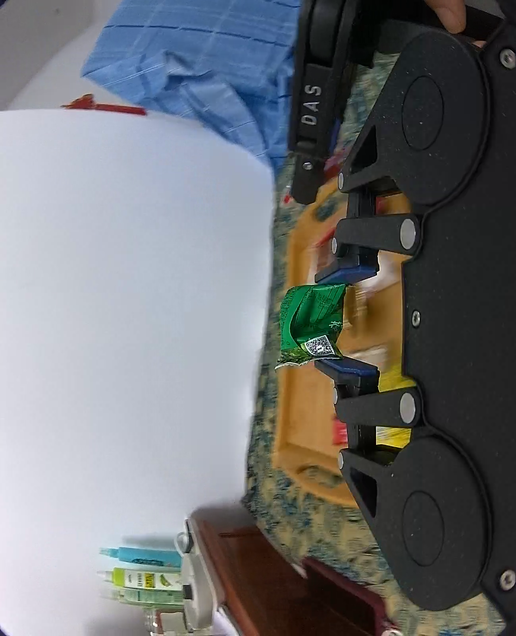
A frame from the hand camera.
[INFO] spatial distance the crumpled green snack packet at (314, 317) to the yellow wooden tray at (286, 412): 30.3 cm.
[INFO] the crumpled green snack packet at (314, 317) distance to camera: 14.8 cm.
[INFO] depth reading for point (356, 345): 31.0 cm.
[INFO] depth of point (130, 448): 56.5 cm.
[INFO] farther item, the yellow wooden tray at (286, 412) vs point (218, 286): Point (218, 286).
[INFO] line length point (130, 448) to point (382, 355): 55.2 cm.
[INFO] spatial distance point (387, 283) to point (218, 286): 47.6 cm.
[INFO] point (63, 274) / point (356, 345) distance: 61.2 cm.
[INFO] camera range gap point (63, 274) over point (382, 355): 31.7 cm.
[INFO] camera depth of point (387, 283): 26.1 cm.
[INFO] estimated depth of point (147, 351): 61.3 cm.
